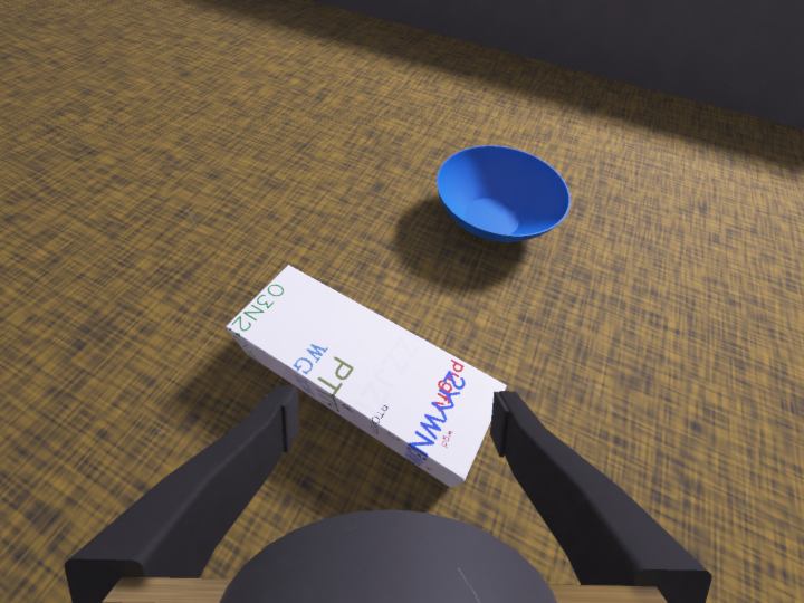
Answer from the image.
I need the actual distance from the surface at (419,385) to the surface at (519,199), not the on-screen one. 9.0 in.
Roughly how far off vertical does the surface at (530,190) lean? 45°.
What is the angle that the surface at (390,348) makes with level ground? 0°.
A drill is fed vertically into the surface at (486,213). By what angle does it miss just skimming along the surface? 90°.
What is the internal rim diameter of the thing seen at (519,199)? 4.5 in.
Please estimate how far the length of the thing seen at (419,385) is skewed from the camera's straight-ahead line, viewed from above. 63°.
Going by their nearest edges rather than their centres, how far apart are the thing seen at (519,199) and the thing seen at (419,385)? 4.3 in.
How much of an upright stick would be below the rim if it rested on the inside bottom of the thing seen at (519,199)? 1.4 in.
